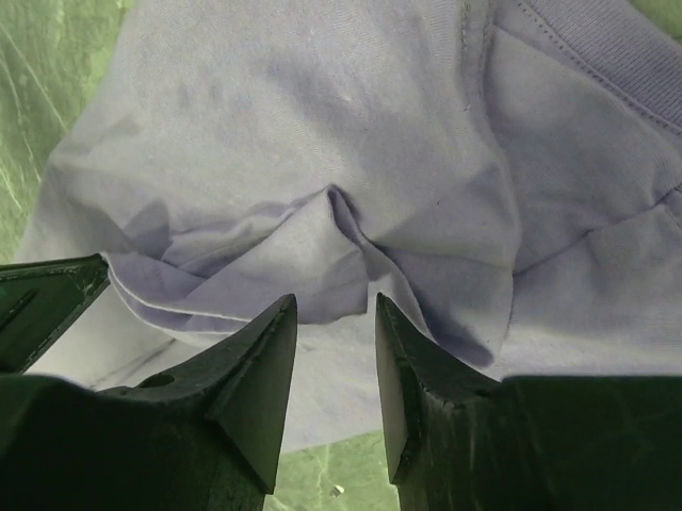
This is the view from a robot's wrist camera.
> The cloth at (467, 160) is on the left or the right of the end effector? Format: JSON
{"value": "right"}
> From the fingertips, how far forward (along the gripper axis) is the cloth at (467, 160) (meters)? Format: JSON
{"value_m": 0.023}
